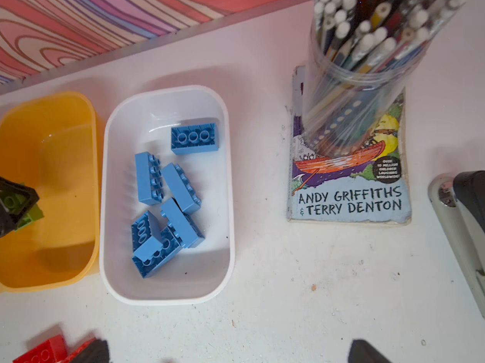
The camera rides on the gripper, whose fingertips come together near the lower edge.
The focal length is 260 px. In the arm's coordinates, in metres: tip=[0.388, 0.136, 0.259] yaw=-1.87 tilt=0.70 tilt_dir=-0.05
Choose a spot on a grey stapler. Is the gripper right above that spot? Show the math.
Grey stapler: pixel (483, 248)
Where the gripper would land: (263, 290)
Gap right in the image: about 0.226 m
Gap up in the image: about 0.044 m
Image right, in the arm's axes = (cos(yaw), sin(yaw)) = (cos(-1.87), sin(-1.87)) = (-0.295, -0.956)
Image up, in the arm's axes = (-sin(yaw), cos(yaw)) = (0.956, -0.295)
Move = gap right * image right + gap up * image up = 0.226 * (-0.295, -0.956) + 0.044 * (0.956, -0.295) = (-0.025, -0.229) m
Goal = tip + move = (0.388, 0.136) + (-0.025, -0.229) = (0.363, -0.093) m
Distance to move = sqrt((-0.025)^2 + (-0.229)^2) = 0.230 m
Lined up (within 0.02 m)? 0.230 >= 0.02, so no
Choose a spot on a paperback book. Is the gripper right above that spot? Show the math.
Paperback book: pixel (351, 192)
Where the gripper would land: (263, 290)
Gap right in the image: about 0.109 m
Gap up in the image: about 0.108 m
Image right, in the arm's axes = (cos(yaw), sin(yaw)) = (cos(-1.87), sin(-1.87)) = (-0.295, -0.956)
Image up, in the arm's axes = (-sin(yaw), cos(yaw)) = (0.956, -0.295)
Move = gap right * image right + gap up * image up = 0.109 * (-0.295, -0.956) + 0.108 * (0.956, -0.295) = (0.071, -0.136) m
Goal = tip + move = (0.388, 0.136) + (0.071, -0.136) = (0.459, 0.000) m
Distance to move = sqrt(0.071^2 + (-0.136)^2) = 0.153 m
Lined up (within 0.02 m)? 0.153 >= 0.02, so no
